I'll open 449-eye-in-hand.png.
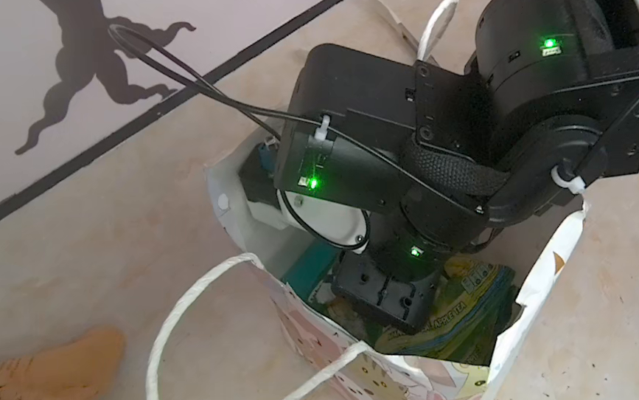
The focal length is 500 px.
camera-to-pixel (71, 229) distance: 0.616 meters
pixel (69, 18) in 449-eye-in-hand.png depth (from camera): 0.611 meters
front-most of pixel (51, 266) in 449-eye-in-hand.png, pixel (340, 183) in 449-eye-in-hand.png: pixel (340, 183) in 449-eye-in-hand.png
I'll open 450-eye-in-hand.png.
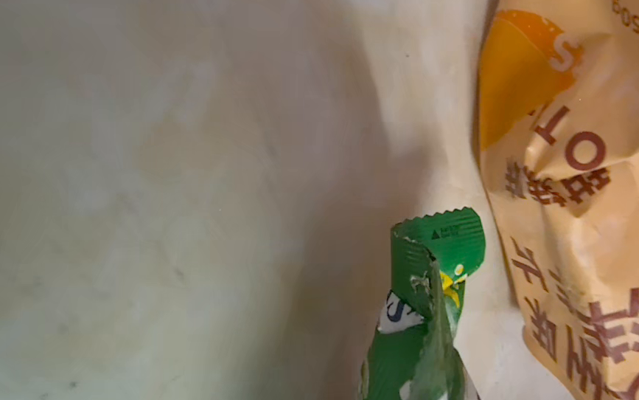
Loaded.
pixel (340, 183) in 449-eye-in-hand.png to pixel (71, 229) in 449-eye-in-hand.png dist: 0.473 meters
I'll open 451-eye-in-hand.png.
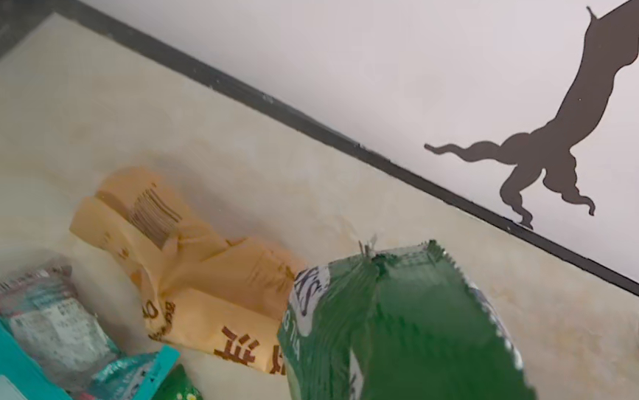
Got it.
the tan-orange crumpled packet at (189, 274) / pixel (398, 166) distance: 0.331 meters
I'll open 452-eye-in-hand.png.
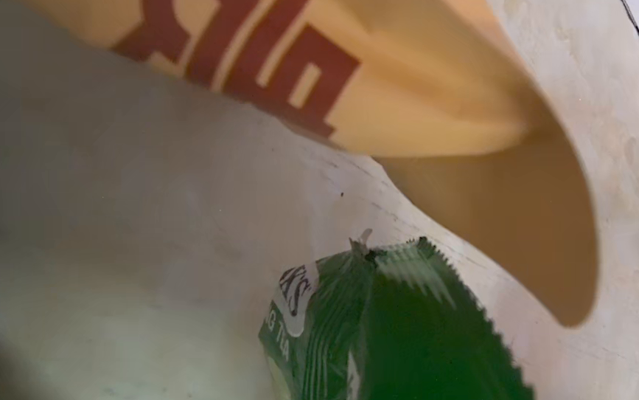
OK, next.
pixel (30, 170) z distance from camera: 0.127 meters
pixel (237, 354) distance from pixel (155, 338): 0.026 meters
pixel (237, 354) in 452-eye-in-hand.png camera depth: 0.156 meters
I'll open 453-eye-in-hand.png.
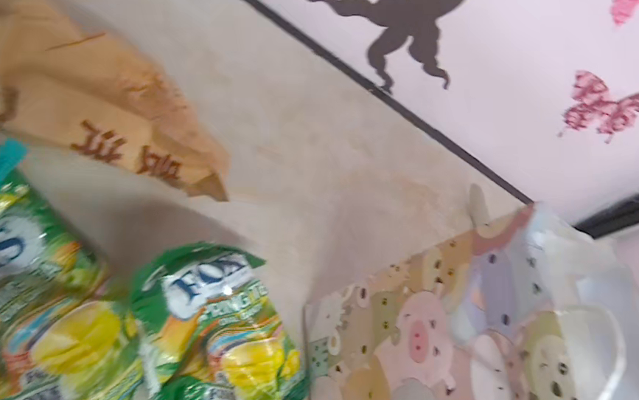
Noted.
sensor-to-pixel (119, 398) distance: 0.342 meters
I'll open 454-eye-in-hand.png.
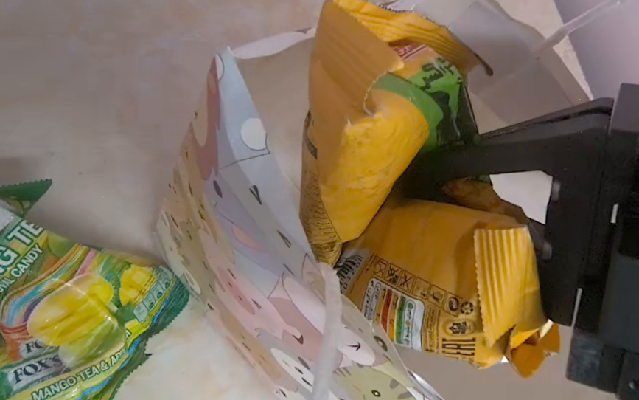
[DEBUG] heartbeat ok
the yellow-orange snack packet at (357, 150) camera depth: 0.141 meters
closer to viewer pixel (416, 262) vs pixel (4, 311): pixel (416, 262)
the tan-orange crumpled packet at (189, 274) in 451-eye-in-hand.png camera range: 0.387 meters
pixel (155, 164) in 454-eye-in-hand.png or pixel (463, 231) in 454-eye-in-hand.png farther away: pixel (155, 164) in 454-eye-in-hand.png
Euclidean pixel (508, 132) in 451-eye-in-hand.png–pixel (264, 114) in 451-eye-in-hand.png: 0.292 meters
